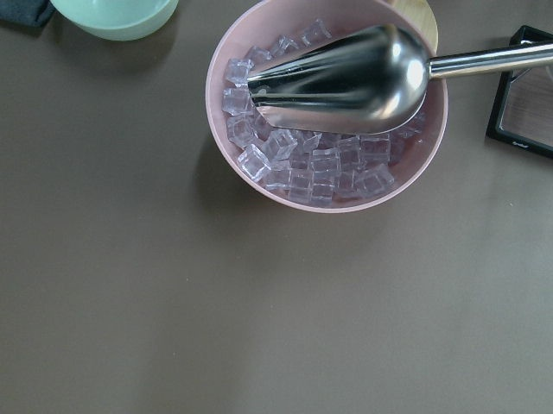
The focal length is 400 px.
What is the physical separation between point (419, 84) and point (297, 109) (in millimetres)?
98

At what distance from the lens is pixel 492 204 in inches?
16.11

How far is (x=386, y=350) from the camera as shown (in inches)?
15.02

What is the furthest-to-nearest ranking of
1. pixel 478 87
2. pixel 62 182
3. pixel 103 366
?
pixel 478 87, pixel 62 182, pixel 103 366

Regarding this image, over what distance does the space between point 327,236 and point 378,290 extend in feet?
0.237

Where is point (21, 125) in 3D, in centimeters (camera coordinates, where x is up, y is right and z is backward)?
(8.3, -26.5, -41.1)

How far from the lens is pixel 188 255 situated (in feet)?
1.287

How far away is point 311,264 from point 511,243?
0.670ft

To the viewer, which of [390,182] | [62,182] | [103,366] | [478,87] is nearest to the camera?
[390,182]

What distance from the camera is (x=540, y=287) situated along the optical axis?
396mm

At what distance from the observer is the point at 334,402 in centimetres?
37.2

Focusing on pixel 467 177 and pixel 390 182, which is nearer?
pixel 390 182

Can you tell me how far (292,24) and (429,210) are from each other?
0.740 feet

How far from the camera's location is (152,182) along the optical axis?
0.404 m

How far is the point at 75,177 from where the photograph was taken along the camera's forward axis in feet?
1.322

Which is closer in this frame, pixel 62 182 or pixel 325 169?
pixel 325 169

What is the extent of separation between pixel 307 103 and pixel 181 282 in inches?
8.10

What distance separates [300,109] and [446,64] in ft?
0.394

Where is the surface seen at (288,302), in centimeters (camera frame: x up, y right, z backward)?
(-9.4, 1.0, -38.7)

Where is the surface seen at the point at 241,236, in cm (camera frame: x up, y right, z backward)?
(-3.1, -3.6, -39.7)

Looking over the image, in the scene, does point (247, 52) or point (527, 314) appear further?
point (527, 314)

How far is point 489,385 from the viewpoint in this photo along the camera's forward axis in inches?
14.90

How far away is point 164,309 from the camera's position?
38.3 cm
